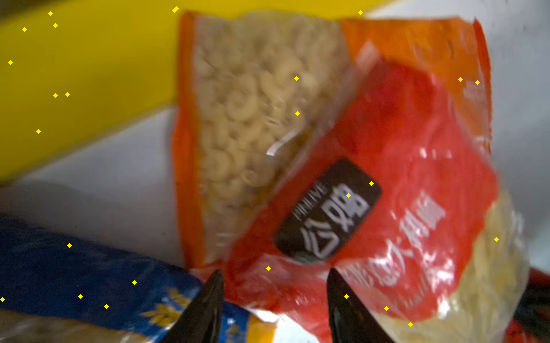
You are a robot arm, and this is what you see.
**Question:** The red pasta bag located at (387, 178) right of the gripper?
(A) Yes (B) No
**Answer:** A

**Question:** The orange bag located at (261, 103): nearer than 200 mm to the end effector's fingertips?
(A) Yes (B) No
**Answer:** A

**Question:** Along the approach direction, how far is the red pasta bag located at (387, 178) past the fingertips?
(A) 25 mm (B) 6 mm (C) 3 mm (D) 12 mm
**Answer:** A

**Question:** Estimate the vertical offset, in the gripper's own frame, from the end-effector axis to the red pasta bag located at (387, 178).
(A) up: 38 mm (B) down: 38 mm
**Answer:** A

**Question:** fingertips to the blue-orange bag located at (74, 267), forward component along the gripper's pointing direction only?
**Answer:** 19 mm

